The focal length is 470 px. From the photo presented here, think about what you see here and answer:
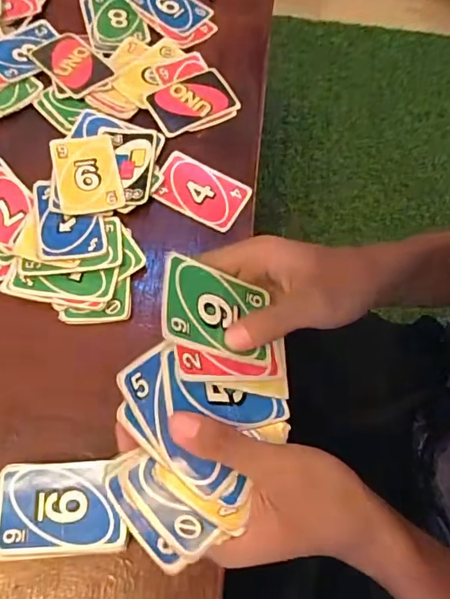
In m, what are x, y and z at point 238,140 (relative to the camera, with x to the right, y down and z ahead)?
(0.011, -0.149, 0.461)

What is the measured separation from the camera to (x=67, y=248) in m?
0.386

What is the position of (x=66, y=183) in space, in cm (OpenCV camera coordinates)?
(-14.0, -9.9, 41.3)

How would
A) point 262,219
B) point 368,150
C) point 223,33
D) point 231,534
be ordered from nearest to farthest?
point 231,534, point 223,33, point 262,219, point 368,150

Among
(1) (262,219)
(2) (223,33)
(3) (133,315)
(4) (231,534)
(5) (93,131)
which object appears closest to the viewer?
(4) (231,534)

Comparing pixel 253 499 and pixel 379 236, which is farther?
pixel 379 236

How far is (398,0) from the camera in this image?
1644mm

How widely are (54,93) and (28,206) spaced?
125 millimetres

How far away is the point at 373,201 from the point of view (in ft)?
2.707

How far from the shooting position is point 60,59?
1.555 feet

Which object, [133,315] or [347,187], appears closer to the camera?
[133,315]

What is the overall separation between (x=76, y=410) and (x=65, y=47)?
1.199 feet

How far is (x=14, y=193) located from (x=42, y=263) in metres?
0.082

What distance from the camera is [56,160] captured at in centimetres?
42.1

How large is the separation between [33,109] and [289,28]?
2.242 ft

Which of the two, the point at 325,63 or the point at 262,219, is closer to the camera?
the point at 262,219

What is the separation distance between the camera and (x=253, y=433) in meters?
0.273

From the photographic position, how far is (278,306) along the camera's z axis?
28.1 cm

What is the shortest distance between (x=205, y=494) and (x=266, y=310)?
0.111m

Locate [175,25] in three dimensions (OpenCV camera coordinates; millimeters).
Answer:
(-54, -284, 516)

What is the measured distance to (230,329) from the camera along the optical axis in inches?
11.21

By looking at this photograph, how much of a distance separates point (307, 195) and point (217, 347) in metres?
0.593

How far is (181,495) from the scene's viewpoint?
0.229m
